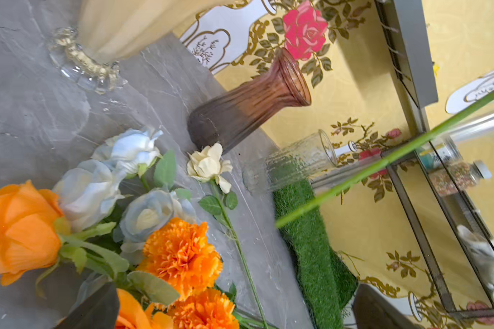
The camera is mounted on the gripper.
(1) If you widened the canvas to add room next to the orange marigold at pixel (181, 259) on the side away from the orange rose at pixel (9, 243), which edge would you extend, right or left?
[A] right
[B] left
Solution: A
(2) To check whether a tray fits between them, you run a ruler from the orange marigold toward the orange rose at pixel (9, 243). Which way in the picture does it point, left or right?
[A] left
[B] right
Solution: A
